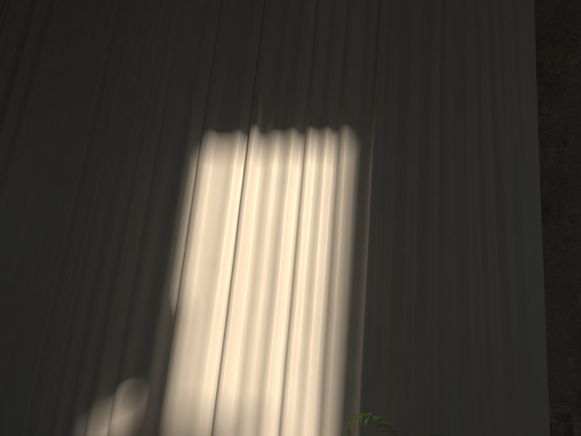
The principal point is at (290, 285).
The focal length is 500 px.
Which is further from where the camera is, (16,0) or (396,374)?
(16,0)

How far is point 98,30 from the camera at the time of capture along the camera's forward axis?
6.57 meters

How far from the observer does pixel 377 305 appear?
4.84 m

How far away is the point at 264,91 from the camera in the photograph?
575 cm

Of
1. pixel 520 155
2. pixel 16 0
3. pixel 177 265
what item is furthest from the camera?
pixel 16 0

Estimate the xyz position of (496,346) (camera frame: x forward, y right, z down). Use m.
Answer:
(4.50, 1.86, 0.55)

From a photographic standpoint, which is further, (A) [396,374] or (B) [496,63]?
(B) [496,63]

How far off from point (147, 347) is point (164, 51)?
3714mm

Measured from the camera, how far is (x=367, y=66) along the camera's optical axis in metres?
5.56

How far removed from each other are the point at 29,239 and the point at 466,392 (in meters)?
5.13

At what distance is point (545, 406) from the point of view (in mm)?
4320

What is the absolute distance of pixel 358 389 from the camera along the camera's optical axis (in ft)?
15.1

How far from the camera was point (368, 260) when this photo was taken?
16.0 ft

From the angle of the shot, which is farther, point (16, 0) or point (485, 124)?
point (16, 0)

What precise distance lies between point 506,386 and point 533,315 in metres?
0.69

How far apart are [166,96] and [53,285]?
2636 mm

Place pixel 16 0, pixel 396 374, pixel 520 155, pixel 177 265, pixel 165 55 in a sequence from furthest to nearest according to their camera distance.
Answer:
pixel 16 0 > pixel 165 55 > pixel 177 265 > pixel 520 155 > pixel 396 374

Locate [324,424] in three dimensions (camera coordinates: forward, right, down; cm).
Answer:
(461, 31, 128)

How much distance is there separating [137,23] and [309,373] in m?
5.02

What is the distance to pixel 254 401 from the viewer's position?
485 cm

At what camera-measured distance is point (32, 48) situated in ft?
22.0

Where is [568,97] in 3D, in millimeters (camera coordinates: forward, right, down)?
(5126, 2861, -1933)

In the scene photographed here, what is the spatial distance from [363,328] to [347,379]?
51cm
